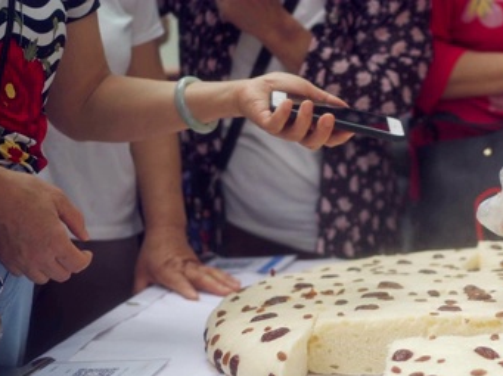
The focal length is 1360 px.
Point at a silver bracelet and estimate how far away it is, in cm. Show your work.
Location: (186, 108)
Edges: (177, 81), (202, 133)
Apparent span = √((202 − 177)² + (133 − 81)²) = 58 px
Actual span ≈ 6.0 cm
Distance from the camera = focal length × actual span / apparent span = 1360 × 6.0 / 58 = 140.7 cm
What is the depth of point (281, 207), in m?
1.765
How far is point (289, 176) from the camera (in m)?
1.738
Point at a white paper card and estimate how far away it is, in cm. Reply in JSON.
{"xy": [95, 375], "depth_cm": 132.2}
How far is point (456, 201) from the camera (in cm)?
172.9
